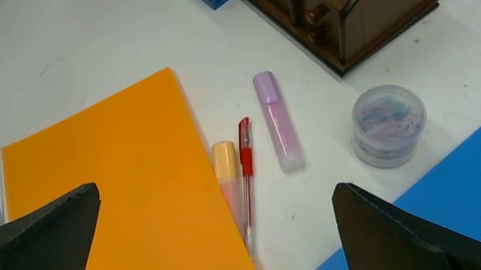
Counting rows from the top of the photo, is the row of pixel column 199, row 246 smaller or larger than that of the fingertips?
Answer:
The row number is larger for pixel column 199, row 246.
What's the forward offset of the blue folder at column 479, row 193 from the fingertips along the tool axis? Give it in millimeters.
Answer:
94 millimeters forward.
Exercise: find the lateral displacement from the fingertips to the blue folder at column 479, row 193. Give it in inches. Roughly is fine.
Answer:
Estimate: 9 inches right.
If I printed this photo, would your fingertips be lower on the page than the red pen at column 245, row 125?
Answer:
Yes.
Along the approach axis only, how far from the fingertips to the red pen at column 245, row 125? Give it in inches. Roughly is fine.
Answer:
8 inches ahead.
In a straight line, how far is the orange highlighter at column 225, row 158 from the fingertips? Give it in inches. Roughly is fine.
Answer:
Something like 10 inches.
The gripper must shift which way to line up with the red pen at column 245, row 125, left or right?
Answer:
For the red pen at column 245, row 125, it's right.
